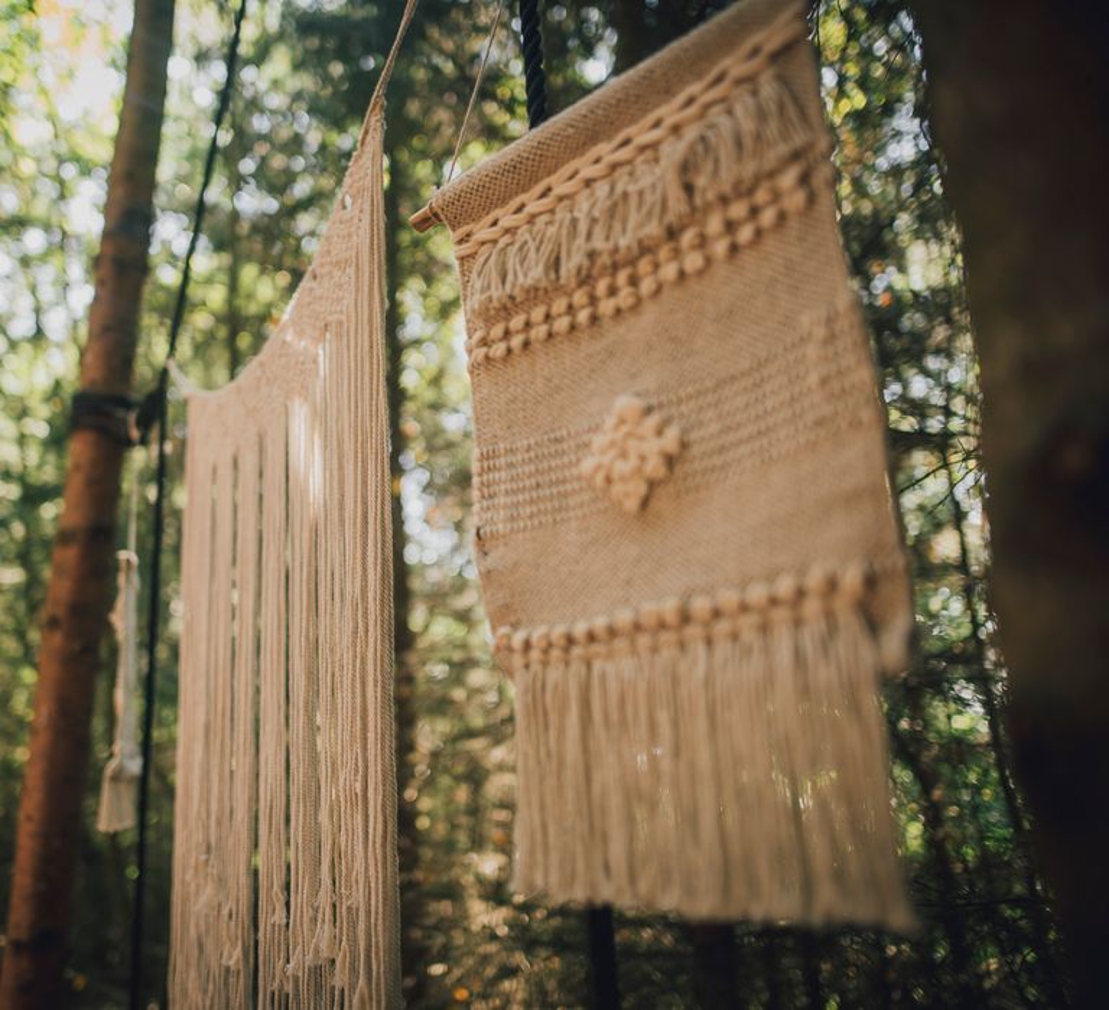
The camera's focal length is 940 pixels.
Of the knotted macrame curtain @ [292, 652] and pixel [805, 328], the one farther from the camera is the knotted macrame curtain @ [292, 652].
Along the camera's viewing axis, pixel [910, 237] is 1380 mm out.
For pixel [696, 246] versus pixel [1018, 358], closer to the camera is pixel [1018, 358].
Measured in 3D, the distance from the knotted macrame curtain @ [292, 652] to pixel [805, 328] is 639 mm.
